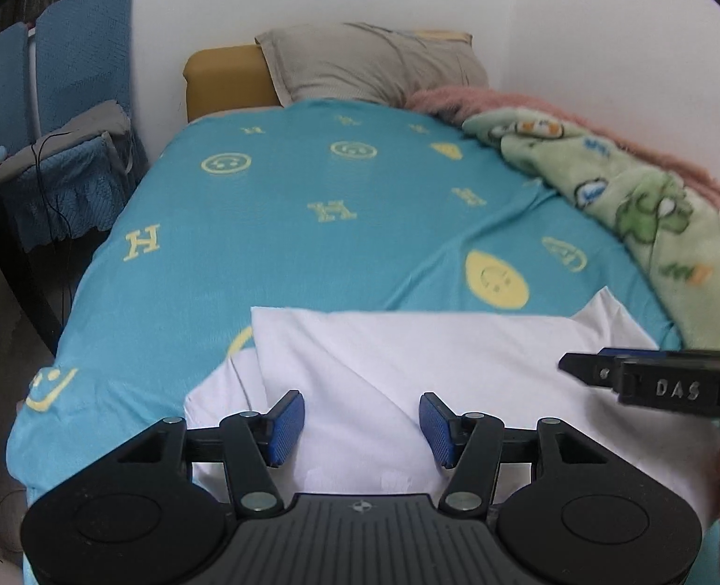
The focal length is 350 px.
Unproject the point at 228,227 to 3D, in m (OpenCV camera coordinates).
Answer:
(-0.123, -0.062, 0.309)

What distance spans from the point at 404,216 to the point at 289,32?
76.3cm

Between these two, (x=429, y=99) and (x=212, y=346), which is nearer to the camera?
(x=212, y=346)

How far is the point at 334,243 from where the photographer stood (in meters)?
0.303

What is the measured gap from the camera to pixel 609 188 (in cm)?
45.7

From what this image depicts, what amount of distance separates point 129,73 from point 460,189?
1.049m

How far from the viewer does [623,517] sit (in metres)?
0.041

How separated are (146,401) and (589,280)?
1.397ft

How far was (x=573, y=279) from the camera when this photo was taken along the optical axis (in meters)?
0.330

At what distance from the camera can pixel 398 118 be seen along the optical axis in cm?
74.6

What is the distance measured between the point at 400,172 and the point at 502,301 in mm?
271

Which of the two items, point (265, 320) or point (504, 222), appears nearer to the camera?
point (265, 320)

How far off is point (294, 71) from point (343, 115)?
222mm

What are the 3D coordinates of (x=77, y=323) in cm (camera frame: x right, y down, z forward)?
(-21.7, 1.9, 20.3)

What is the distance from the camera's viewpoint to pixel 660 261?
0.342 metres

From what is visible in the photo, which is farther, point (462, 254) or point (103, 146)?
point (103, 146)

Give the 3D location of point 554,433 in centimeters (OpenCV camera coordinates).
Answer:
(5.5, 3.8, 8.1)

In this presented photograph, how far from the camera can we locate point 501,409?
15.3 cm

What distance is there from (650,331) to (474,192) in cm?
29.9

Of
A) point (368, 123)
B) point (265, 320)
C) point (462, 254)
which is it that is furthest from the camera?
point (368, 123)

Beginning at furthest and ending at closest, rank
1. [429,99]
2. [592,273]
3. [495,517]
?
[429,99]
[592,273]
[495,517]

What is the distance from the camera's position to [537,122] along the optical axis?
0.580 meters

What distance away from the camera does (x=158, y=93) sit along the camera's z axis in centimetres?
83.1
